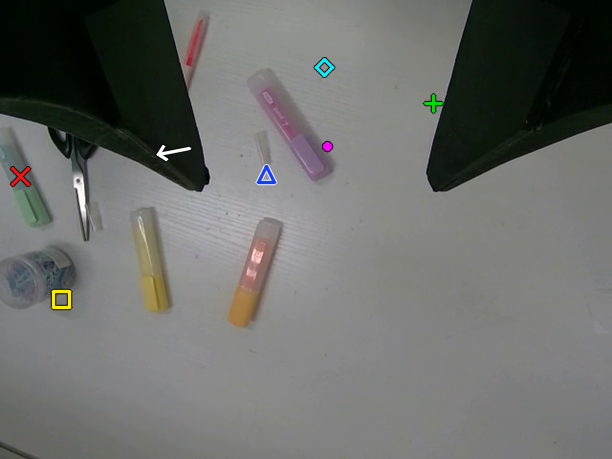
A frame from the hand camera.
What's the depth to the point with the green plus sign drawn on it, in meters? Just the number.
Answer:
0.337
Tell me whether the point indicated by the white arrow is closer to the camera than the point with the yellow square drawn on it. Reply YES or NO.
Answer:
YES
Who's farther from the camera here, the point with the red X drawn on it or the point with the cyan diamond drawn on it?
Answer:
point with the red X drawn on it
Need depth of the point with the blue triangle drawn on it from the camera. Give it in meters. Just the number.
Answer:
0.380
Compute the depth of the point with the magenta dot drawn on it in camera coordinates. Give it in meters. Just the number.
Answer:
0.361
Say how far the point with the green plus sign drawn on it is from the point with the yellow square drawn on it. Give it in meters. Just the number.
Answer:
0.480
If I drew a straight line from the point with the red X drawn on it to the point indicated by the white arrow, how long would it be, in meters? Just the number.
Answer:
0.432
